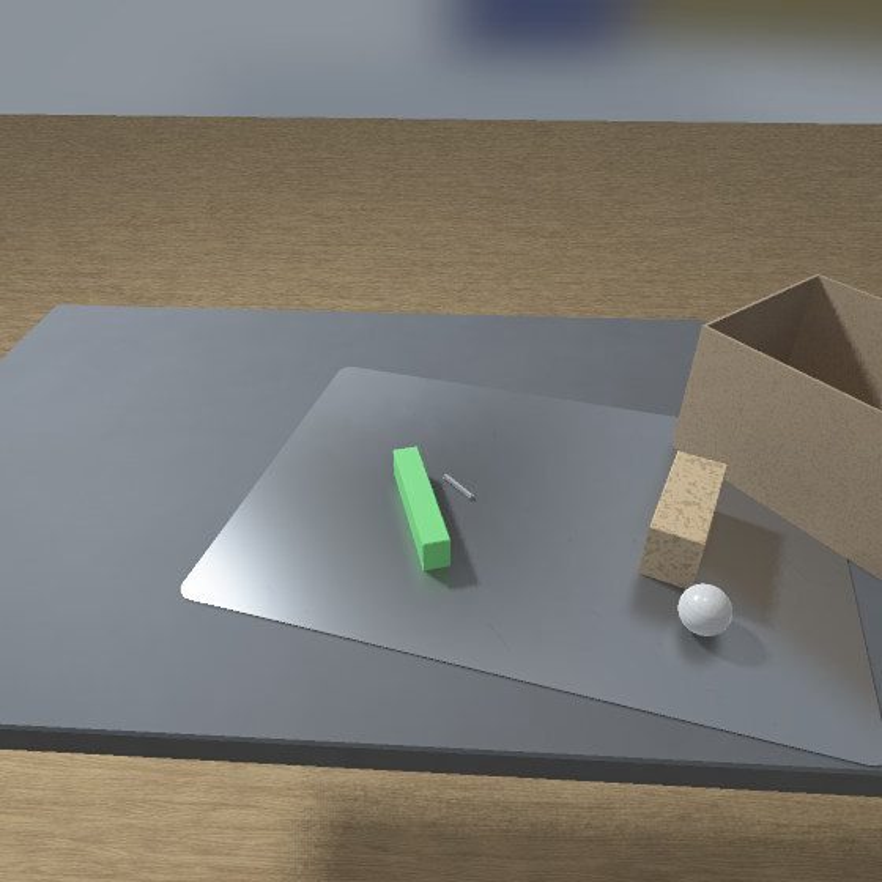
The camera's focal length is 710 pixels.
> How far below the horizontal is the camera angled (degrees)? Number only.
38
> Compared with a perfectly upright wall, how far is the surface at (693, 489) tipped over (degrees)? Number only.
90
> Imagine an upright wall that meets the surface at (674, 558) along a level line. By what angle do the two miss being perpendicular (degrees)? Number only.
90
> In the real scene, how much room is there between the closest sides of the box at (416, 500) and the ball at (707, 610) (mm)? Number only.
158
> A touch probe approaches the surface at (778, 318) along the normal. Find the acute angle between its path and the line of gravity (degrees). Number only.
90
